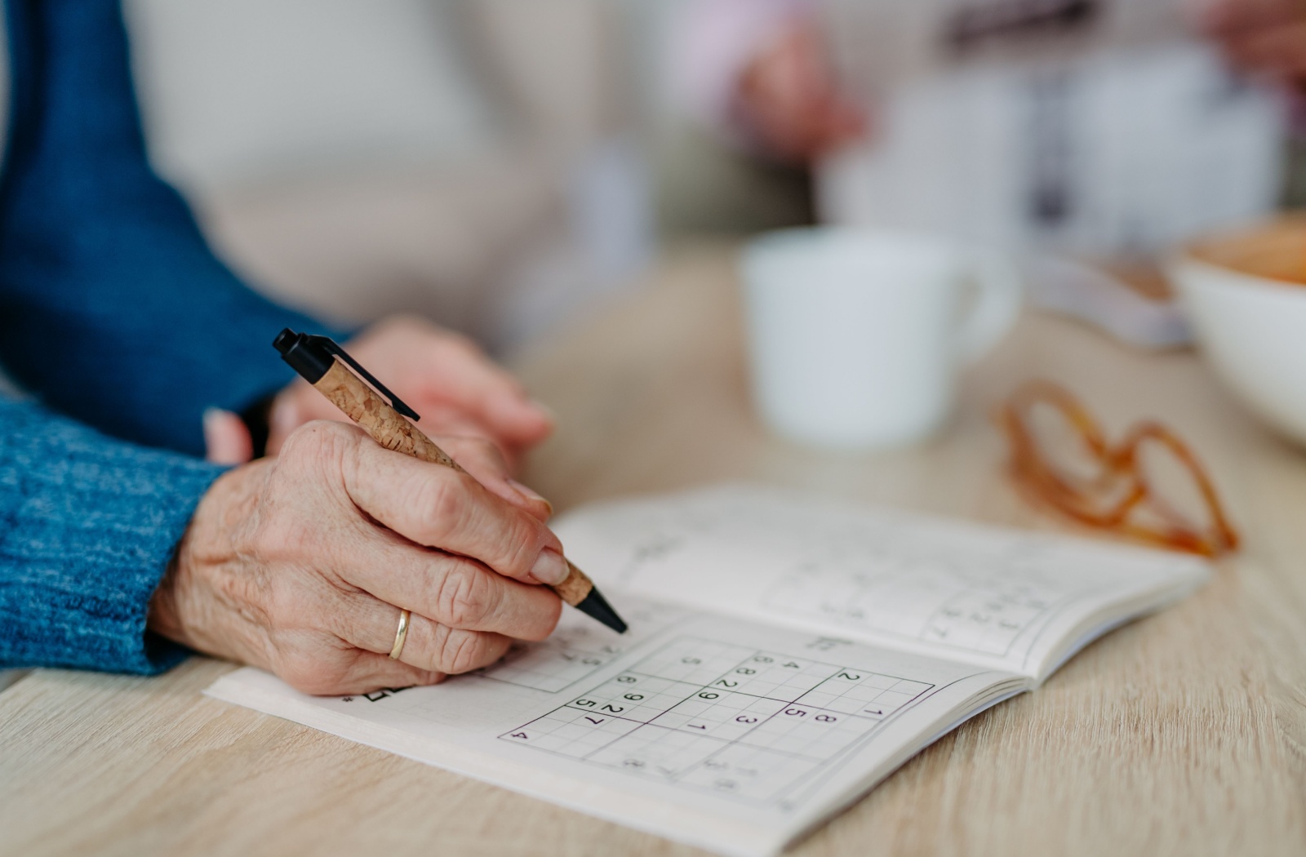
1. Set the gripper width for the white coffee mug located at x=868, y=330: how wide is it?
9.7 cm
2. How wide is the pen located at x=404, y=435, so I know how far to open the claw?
1.1 cm
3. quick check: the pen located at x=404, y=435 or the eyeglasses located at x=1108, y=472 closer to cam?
the pen
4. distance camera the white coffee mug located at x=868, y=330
60.7 cm
